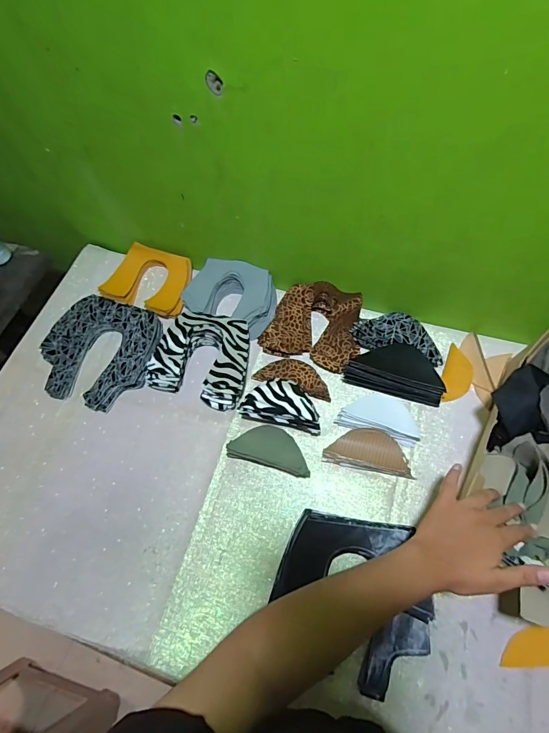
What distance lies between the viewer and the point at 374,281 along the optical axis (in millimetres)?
639

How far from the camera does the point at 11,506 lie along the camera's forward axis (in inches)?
22.33

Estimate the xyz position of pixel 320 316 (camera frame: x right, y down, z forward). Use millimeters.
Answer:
(82, -89, 682)

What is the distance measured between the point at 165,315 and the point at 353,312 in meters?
0.327

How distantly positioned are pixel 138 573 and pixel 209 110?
0.587 m

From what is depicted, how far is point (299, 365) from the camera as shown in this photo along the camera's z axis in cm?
61.9

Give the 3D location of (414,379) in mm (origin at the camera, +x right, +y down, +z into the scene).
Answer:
(211, 20, 575)

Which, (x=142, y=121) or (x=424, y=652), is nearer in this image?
(x=424, y=652)

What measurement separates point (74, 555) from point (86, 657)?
0.816 meters

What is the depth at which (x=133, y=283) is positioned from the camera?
2.389 feet

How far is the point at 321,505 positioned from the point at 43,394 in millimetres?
493

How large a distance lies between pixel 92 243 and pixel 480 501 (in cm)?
79.7

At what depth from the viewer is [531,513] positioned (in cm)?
44.9

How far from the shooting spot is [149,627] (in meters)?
0.482

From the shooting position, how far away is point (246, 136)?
46.4 centimetres

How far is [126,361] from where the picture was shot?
629 millimetres

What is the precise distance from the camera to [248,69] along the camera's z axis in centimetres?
40.1

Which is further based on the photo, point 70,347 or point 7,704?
point 7,704

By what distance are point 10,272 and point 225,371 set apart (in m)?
0.537

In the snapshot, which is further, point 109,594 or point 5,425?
point 5,425

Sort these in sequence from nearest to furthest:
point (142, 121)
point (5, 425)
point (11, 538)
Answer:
point (142, 121), point (11, 538), point (5, 425)

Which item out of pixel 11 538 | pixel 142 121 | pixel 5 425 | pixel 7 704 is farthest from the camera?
pixel 7 704

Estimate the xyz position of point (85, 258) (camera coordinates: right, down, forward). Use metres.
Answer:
(-0.372, -0.212, 0.753)
